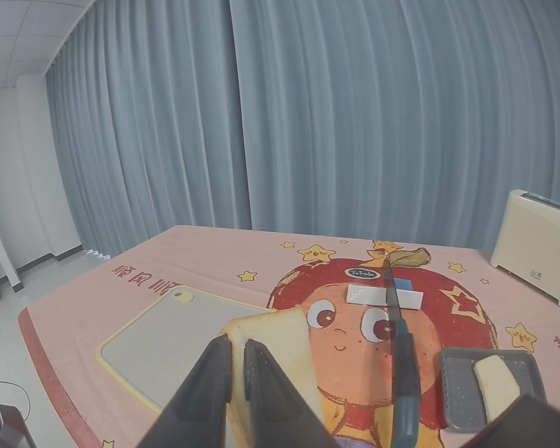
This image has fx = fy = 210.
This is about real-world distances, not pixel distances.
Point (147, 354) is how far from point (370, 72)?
113.0 cm
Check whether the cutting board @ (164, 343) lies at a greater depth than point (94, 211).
No
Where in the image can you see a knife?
(403, 359)
